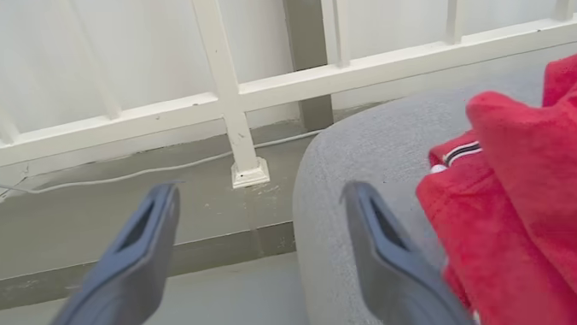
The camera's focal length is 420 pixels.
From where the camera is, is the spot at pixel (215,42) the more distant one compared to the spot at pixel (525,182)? yes
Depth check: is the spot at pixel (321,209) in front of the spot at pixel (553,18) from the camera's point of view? yes
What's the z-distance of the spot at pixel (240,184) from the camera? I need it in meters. 0.801 metres
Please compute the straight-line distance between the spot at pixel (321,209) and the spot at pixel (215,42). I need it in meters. 0.389 metres
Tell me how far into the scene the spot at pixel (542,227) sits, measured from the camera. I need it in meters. 0.165 metres
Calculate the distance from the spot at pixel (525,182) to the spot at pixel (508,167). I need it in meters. 0.010 metres
